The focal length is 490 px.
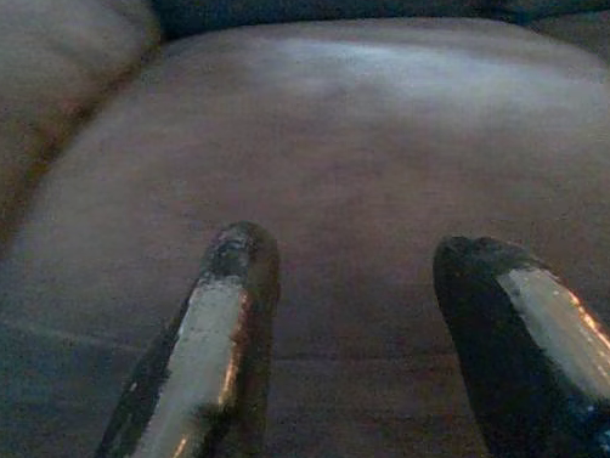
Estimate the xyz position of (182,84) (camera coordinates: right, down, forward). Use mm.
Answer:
(-104, -123, 415)

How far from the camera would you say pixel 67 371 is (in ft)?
0.874

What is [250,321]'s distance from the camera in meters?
0.064

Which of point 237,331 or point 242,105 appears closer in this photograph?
point 237,331

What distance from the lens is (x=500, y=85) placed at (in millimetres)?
378

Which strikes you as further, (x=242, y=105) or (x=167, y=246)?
(x=242, y=105)

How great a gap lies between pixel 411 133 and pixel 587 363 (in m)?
0.285

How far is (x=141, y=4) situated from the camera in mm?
589

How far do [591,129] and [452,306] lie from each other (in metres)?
0.313

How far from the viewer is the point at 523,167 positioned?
31.1cm

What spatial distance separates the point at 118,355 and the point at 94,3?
14.89 inches

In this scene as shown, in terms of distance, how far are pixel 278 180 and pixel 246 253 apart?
0.226m

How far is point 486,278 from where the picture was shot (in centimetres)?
7.5

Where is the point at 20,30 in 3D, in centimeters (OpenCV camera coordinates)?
(-20.7, -14.4, 35.1)

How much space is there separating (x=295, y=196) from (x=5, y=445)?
234 millimetres

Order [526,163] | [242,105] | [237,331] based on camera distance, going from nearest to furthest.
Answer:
[237,331] → [526,163] → [242,105]

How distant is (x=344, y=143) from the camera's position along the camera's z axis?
0.323 metres

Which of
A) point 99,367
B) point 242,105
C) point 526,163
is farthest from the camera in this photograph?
point 242,105

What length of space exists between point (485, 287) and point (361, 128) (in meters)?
0.271

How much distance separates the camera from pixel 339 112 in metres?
0.349

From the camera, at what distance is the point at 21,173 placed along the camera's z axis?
29.9cm

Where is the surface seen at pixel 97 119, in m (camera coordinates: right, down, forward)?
(-0.161, -0.085, 0.378)

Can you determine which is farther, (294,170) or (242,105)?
(242,105)
